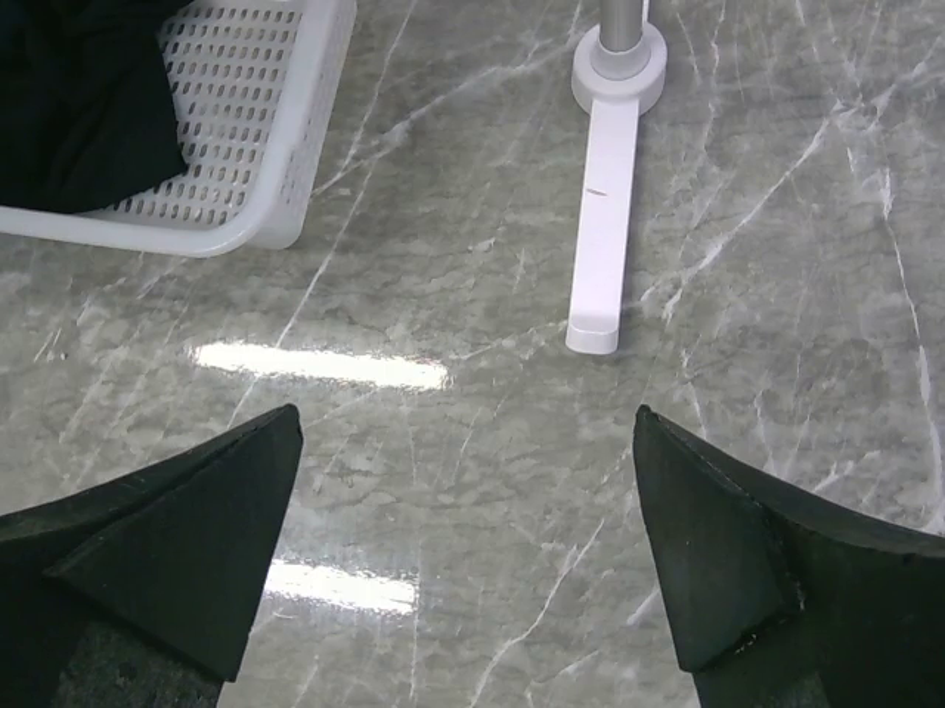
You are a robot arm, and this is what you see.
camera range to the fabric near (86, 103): 41.4 centimetres
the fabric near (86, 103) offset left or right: left 28.4 centimetres
